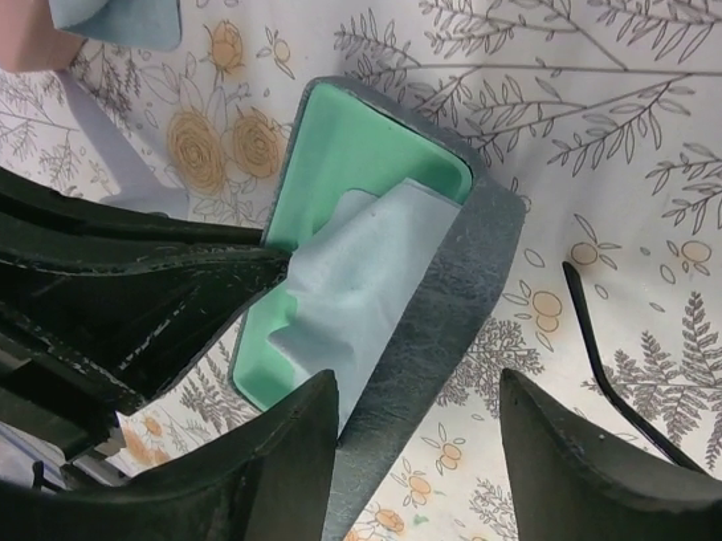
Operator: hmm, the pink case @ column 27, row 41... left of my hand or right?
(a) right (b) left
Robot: (b)
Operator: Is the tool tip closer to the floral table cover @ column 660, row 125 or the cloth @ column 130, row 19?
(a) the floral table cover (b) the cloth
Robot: (a)
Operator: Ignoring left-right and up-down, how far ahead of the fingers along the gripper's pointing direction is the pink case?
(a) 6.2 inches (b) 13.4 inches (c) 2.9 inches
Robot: (a)
